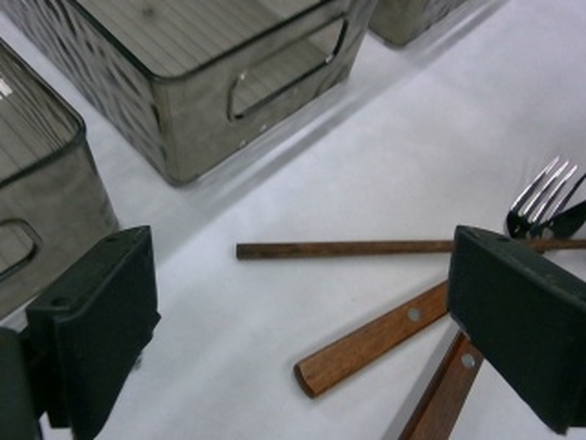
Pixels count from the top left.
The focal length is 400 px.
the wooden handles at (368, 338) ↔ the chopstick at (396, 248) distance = 54 millimeters
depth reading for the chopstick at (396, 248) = 213 millimeters
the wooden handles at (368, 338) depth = 181 millimeters
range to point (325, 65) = 233 millimeters
